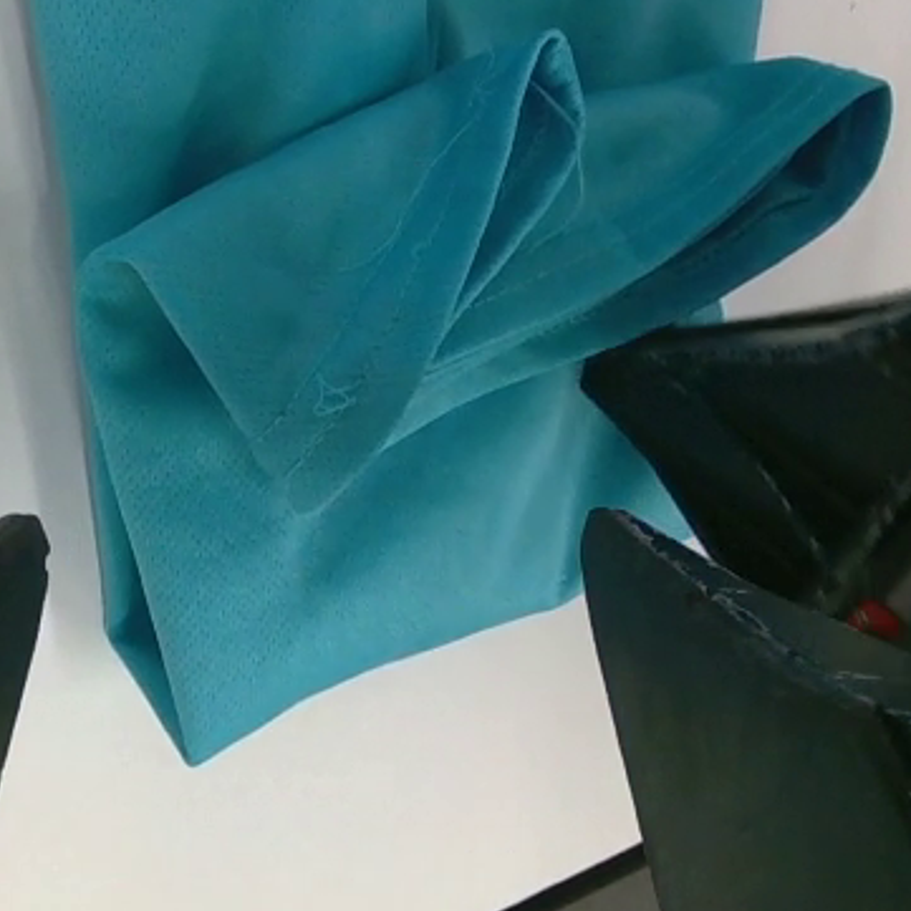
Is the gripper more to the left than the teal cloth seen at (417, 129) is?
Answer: Yep.
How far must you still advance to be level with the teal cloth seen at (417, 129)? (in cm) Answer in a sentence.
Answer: The axial distance from the jaws to the teal cloth seen at (417, 129) is 7.6 cm.
